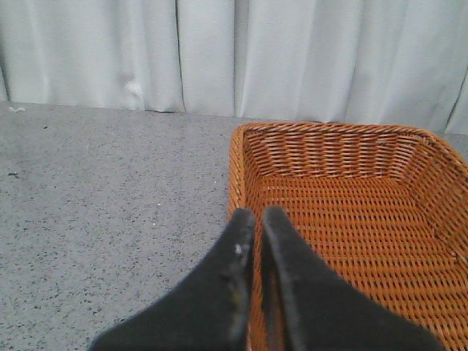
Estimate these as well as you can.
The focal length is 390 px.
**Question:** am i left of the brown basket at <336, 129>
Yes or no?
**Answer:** Yes

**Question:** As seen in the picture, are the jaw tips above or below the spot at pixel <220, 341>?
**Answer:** Above

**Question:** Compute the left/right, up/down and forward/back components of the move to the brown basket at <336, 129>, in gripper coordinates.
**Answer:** Right: 3.9 inches; down: 3.0 inches; forward: 13.6 inches

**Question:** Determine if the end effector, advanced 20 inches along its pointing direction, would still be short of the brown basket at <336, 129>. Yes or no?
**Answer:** No

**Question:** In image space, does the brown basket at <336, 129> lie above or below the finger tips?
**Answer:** Above

